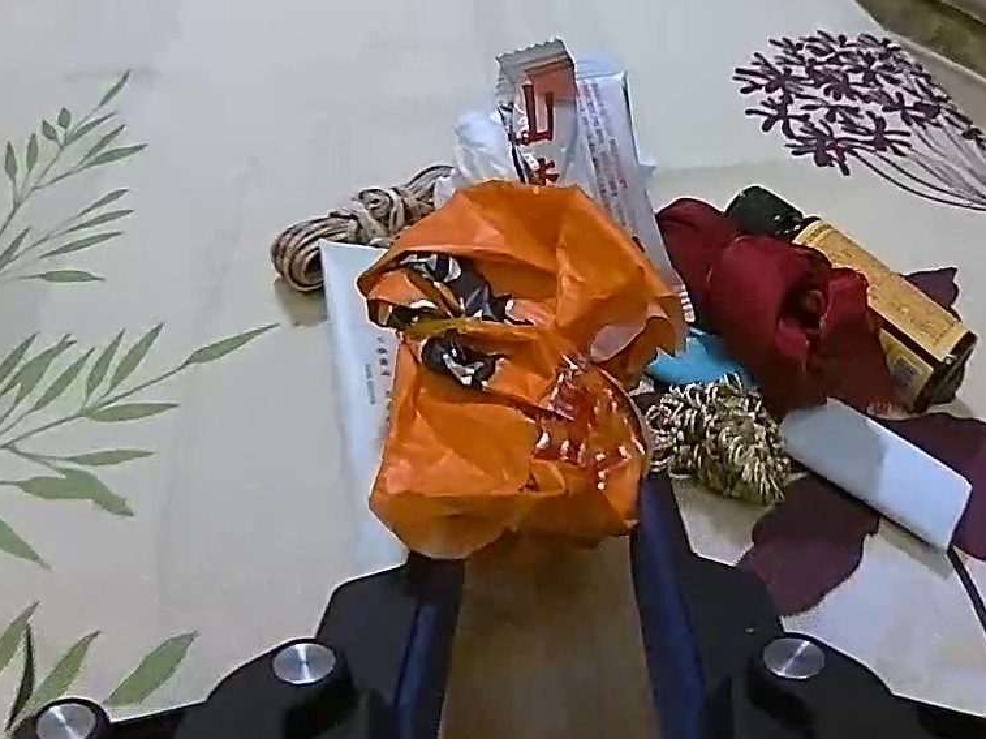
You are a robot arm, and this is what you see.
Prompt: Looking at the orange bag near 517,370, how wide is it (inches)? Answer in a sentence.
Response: The orange bag near 517,370 measures 1.6 inches across.

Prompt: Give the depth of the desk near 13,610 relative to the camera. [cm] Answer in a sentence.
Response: The distance between the lens and the desk near 13,610 is 12.3 centimetres.

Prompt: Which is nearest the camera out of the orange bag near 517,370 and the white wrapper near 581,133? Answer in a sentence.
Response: Checking the orange bag near 517,370 against the white wrapper near 581,133, the one with less depth is the orange bag.

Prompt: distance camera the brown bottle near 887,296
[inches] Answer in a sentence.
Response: The distance between the lens and the brown bottle near 887,296 is 6.9 inches.

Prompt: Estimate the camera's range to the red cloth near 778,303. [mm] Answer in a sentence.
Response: The range from the camera to the red cloth near 778,303 is 149 millimetres.

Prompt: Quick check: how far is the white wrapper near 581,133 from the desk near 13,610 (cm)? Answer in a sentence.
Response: The white wrapper near 581,133 and the desk near 13,610 are 15.9 centimetres apart.

